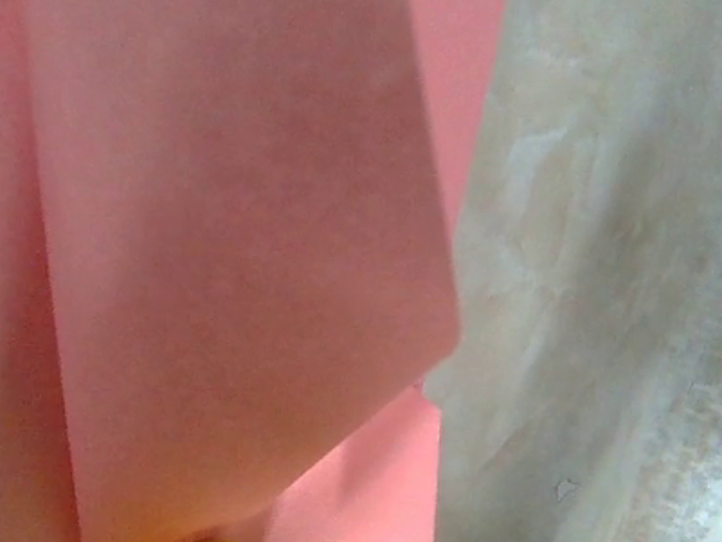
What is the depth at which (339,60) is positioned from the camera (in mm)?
82

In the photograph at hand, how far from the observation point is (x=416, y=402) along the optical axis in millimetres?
117

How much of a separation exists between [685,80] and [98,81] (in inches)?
6.54

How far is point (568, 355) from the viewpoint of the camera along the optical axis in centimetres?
17.3

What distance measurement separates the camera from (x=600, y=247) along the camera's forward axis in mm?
171

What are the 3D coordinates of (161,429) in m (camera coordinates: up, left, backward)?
(-0.017, 0.022, -0.074)

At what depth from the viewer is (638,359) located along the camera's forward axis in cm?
21.8

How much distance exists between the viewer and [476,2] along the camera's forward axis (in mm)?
105

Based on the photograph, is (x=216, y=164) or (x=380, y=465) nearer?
(x=216, y=164)

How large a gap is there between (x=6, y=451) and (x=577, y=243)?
0.13m

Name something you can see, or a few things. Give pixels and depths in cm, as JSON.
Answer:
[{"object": "paper plane", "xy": [227, 242], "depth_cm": 7.5}]

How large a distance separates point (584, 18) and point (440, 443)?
8.1 cm

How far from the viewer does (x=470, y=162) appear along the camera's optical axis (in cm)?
11.8

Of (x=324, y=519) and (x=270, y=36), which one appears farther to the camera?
(x=324, y=519)

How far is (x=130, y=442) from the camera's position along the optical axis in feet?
0.23

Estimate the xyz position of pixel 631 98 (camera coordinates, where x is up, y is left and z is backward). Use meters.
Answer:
(0.037, -0.057, -0.163)

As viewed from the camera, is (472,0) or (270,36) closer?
(270,36)

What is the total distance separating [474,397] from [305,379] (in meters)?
0.06
